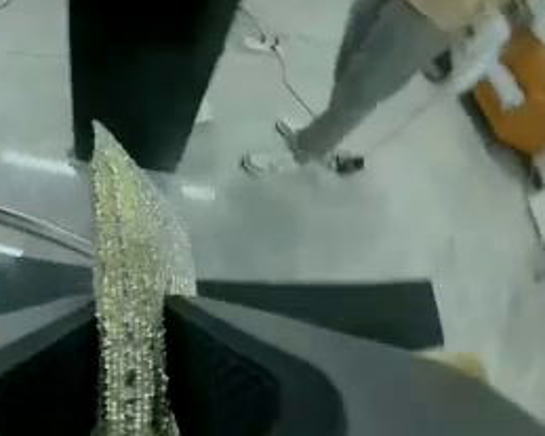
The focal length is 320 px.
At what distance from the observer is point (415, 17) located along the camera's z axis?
73.7cm

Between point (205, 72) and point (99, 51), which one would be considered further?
point (205, 72)

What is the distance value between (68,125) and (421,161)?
182.7cm

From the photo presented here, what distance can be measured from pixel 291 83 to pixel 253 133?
0.480 m

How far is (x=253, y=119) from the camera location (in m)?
1.395

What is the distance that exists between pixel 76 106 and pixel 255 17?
61.07 inches

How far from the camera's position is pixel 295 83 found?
1647 millimetres

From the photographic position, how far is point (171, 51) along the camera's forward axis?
23.98 inches

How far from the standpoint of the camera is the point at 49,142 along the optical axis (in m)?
0.904

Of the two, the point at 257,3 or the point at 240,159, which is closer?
the point at 240,159

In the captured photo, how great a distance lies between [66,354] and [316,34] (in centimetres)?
234.7

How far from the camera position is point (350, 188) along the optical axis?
4.857 feet

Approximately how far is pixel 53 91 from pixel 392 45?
1.221 metres

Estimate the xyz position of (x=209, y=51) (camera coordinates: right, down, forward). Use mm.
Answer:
(-121, -366, 633)

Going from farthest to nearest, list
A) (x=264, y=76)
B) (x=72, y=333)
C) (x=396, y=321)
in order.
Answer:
(x=264, y=76) > (x=396, y=321) > (x=72, y=333)

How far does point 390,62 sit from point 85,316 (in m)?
0.978

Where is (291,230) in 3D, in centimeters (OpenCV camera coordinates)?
(7.0, 4.7, 124.3)

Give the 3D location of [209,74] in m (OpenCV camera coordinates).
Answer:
(-0.134, -0.338, 0.696)

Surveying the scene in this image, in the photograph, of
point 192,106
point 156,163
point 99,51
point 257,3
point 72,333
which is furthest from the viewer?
point 257,3

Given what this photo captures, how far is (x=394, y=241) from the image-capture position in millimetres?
1476

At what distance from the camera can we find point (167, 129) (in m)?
0.855

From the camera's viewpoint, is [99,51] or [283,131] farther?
[283,131]

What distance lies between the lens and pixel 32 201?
812 mm
